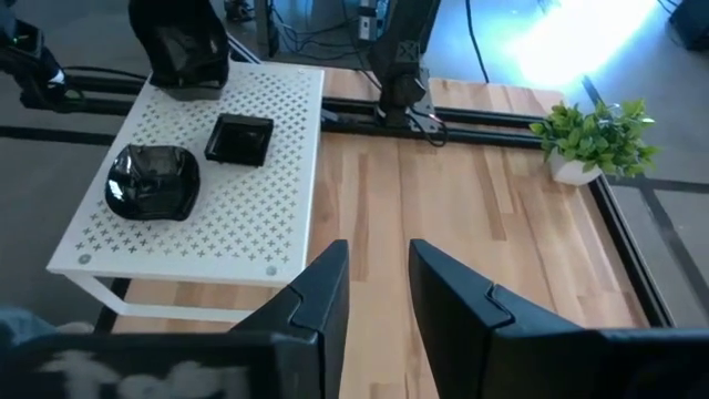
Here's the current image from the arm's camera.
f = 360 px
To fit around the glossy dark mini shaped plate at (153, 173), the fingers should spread 0.08 m.
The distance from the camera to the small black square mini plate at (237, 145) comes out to 0.40 m.
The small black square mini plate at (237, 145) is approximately 0.06 m in width.
